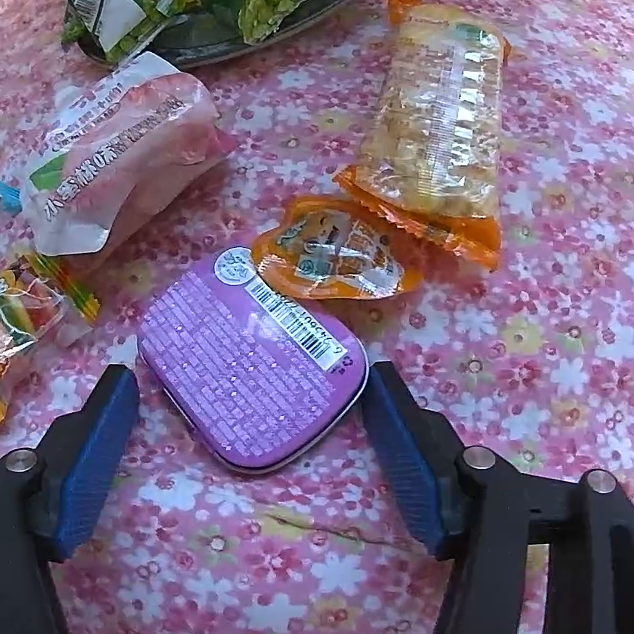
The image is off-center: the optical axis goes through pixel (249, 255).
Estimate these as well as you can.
- Determine the 3D coordinates of the orange round snack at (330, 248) in the camera frame, defined as x forward, y right, z down, and express them in mm.
= 119, 21, -2
